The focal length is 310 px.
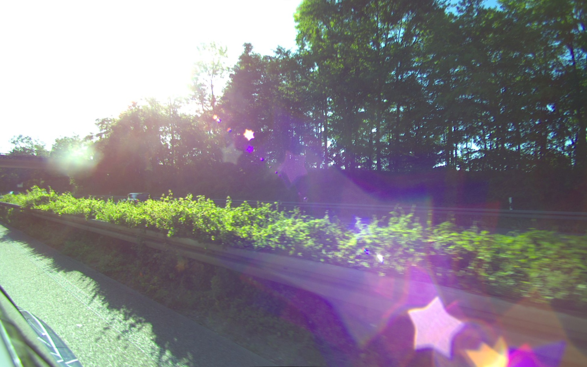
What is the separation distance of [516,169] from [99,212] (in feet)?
59.5

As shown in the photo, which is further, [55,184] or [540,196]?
[55,184]

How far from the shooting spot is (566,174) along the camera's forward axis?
14522 millimetres

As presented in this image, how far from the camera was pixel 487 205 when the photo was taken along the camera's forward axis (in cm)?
1679

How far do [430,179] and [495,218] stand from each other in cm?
443

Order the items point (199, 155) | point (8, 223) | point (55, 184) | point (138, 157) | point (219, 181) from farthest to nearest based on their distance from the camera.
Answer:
point (55, 184) → point (138, 157) → point (219, 181) → point (199, 155) → point (8, 223)

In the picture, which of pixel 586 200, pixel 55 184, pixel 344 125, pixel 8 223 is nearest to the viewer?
pixel 8 223

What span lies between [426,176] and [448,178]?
2.98 m

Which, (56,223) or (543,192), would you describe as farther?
(543,192)

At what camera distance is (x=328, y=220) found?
16412 millimetres

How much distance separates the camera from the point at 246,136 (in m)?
30.3

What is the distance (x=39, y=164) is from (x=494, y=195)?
5542cm

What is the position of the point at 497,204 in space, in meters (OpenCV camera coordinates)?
(11.23, 1.17, 16.39)

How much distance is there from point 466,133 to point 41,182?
9707 cm

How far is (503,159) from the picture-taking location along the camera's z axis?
1610 centimetres

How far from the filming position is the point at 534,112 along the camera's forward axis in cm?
1408

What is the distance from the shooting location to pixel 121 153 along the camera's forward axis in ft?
135

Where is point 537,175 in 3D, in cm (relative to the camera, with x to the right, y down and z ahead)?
(1409, -37, 1733)

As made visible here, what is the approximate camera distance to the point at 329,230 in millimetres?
12936

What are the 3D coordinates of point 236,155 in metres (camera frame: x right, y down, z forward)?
(-5.36, -2.67, 31.39)

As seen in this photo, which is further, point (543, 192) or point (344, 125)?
point (344, 125)

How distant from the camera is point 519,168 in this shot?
50.3 feet

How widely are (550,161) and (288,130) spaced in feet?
62.5
